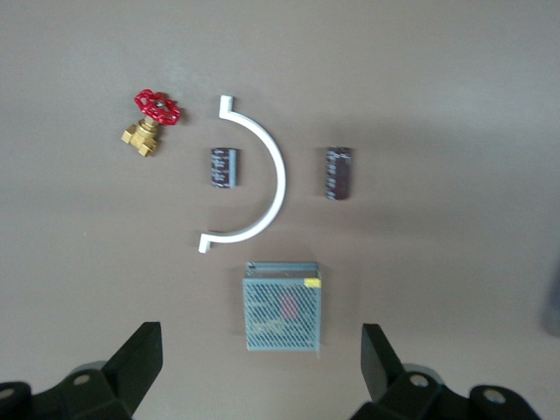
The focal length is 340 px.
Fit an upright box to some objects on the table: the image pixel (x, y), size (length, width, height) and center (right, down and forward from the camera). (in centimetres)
1. brass valve: [157, 109]; [7.2, 4.7, 4.8]; [-15.3, -10.1, 39.7] cm
2. black cylindrical capacitor: [224, 160]; [4.4, 2.6, 2.8]; [-6.7, -5.3, 41.8] cm
3. blue metal mesh box: [283, 300]; [11.4, 9.9, 4.0]; [0.4, 13.0, 46.2] cm

